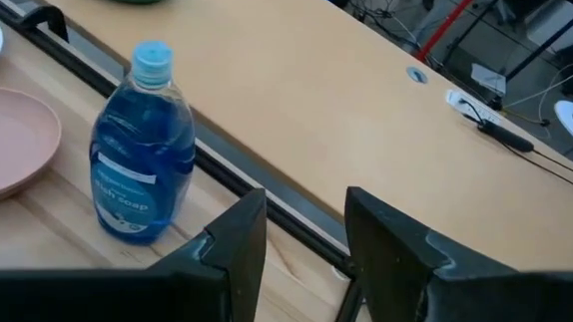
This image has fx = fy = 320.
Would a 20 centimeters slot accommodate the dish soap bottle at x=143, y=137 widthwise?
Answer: yes
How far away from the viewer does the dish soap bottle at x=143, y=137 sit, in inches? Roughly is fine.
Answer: 11 inches
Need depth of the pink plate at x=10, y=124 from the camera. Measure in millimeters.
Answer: 455 millimeters
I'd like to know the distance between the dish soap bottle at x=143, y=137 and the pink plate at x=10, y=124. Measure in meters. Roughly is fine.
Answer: 0.32 meters
